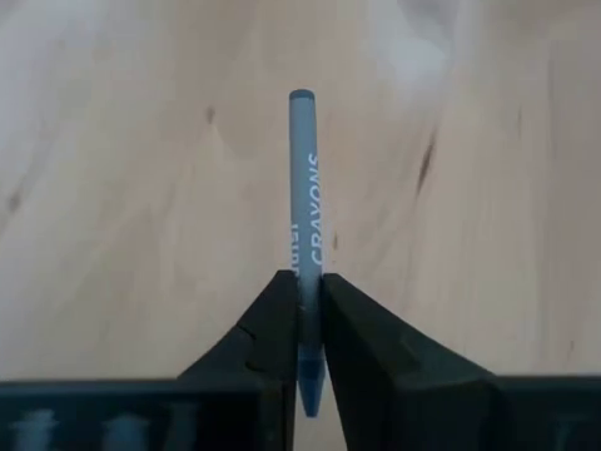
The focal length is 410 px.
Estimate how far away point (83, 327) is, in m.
0.13
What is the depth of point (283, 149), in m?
0.16
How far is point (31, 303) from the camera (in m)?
0.13
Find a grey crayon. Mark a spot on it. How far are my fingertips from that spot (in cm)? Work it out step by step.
Where the fingertips would meet: at (318, 293), depth ≈ 10.9 cm
Grey crayon: at (302, 177), depth ≈ 10.7 cm
Ahead = object depth - fingertip depth = 10.7 - 10.9 = -0.2 cm
Right of the fingertips ≈ -0.4 cm
Down from the fingertips ≈ -3.1 cm
Straight-line distance = sqrt(ahead^2 + right^2 + down^2) = sqrt((-0.2)^2 + (-0.4)^2 + (-3.1)^2) = 3.1 cm
